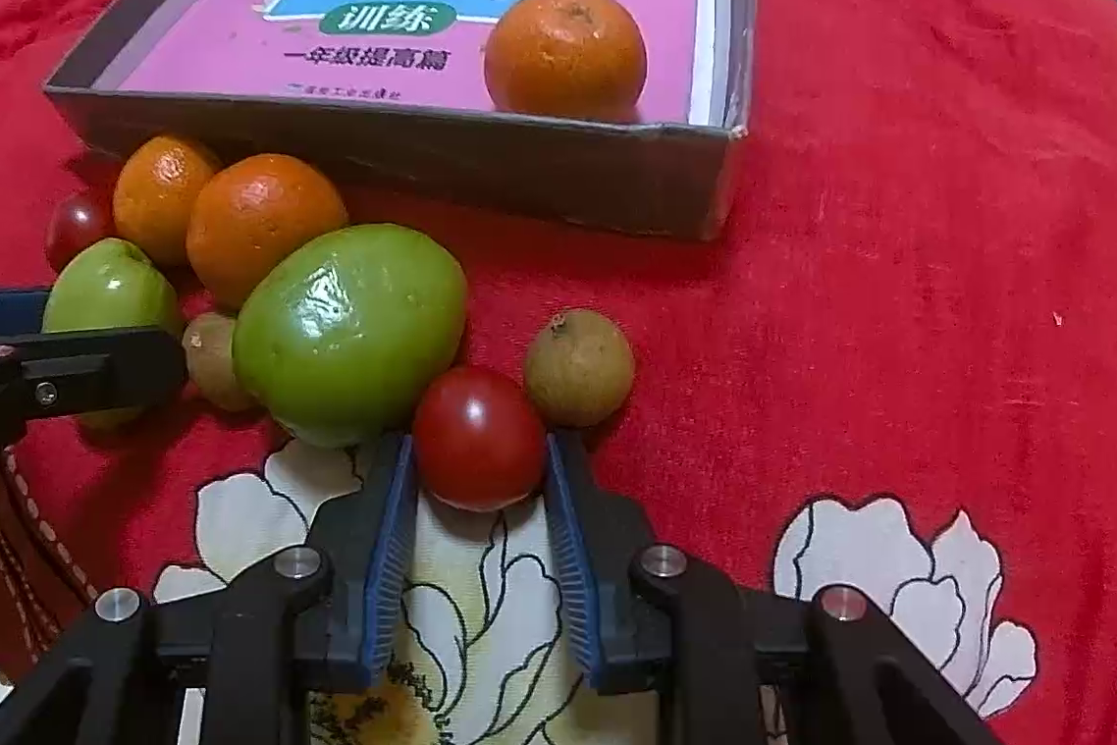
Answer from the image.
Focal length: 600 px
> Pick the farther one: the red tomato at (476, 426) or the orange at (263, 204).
the orange
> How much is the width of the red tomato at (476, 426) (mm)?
25 millimetres
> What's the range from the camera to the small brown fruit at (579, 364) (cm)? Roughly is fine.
12 centimetres
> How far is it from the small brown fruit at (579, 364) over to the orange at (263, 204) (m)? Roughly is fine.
0.08 metres
